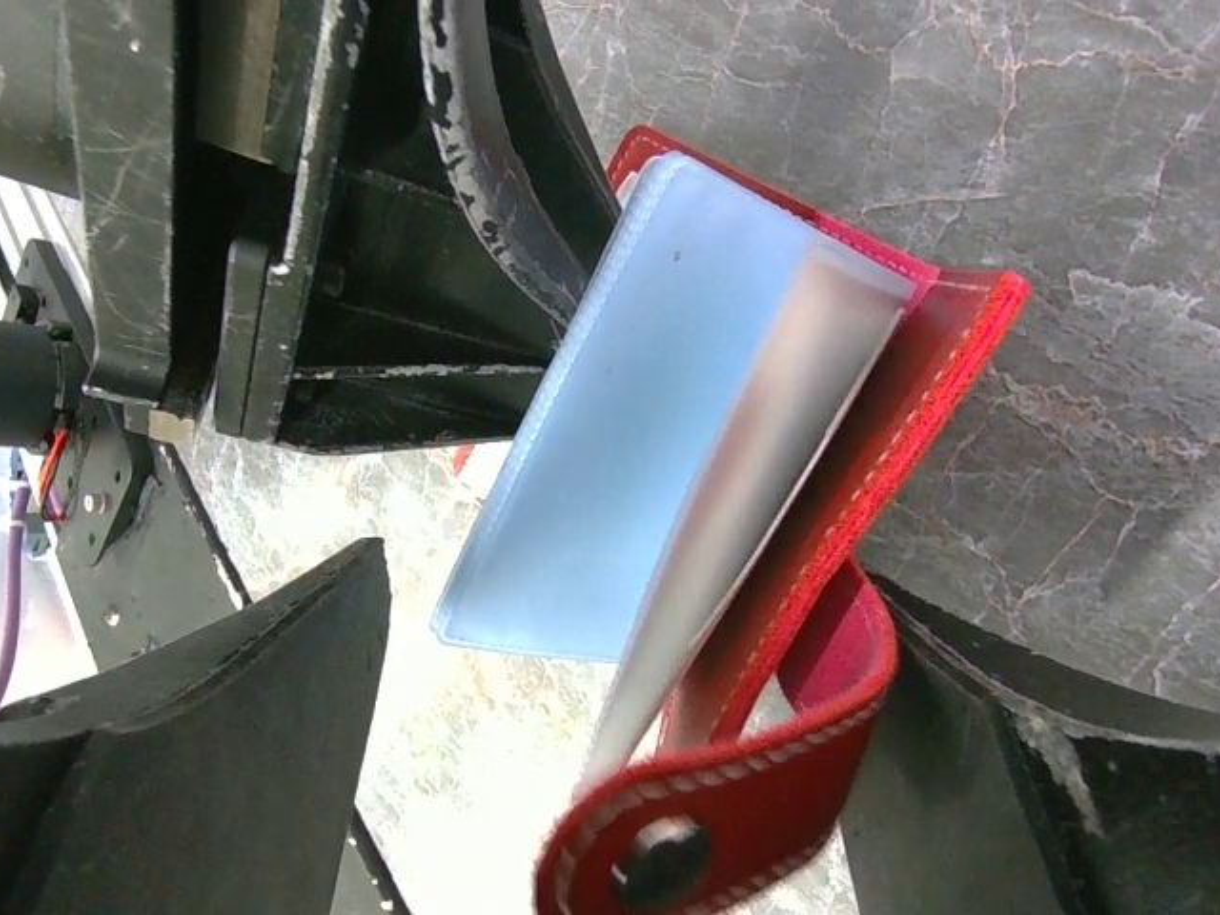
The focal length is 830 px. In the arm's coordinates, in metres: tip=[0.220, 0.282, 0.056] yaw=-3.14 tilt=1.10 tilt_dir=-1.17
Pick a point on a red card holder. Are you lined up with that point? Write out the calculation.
Red card holder: at (757, 786)
Spot straight below the gripper: (591, 552)
Error right in the picture ~ 0.058 m
Error up in the picture ~ -0.018 m
Picture right, in the arm's axes = (cos(yaw), sin(yaw)) = (cos(-3.14), sin(-3.14)) = (-1.000, -0.002)
Picture up, in the arm's axes = (-sin(yaw), cos(yaw)) = (0.002, -1.000)
Move = error right * picture right + error up * picture up = 0.058 * (-1.000, -0.002) + (-0.018) * (0.002, -1.000) = (-0.058, 0.018) m
Goal = tip + move = (0.220, 0.282) + (-0.058, 0.018) = (0.162, 0.300) m
Distance to move = sqrt((-0.058)**2 + 0.018**2) = 0.061 m
Lined up (within 0.02 m)? 0.061 >= 0.02, so no
